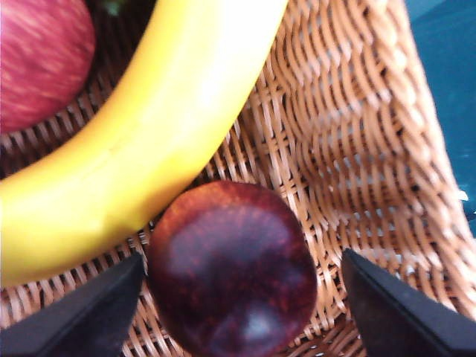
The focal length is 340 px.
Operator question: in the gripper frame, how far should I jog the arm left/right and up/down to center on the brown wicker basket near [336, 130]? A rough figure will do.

4 centimeters right, 4 centimeters up

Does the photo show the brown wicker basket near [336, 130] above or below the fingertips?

above

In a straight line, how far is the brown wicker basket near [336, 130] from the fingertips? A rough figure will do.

roughly 6 centimeters

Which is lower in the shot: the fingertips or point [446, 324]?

point [446, 324]

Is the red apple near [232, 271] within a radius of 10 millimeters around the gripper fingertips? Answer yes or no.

no

